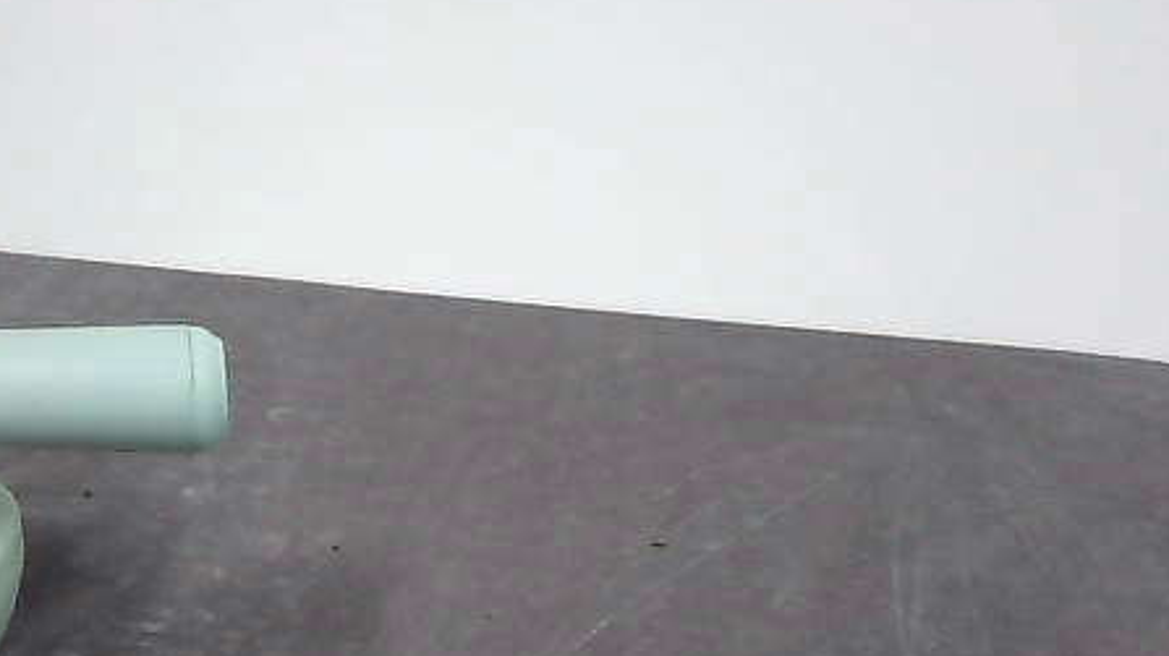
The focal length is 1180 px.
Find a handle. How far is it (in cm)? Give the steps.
Pixel: (66, 385)
Edge pixels: (41, 330), (41, 442)
Size in pixels = 442 - 330 = 112 px
True size ≈ 2.8 cm
Distance from the camera = focal length * true size / size in pixels = 1180 * 2.8 / 112 = 29.5 cm
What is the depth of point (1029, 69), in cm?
65.1
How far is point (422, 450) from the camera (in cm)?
53.4
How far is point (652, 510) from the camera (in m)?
0.500
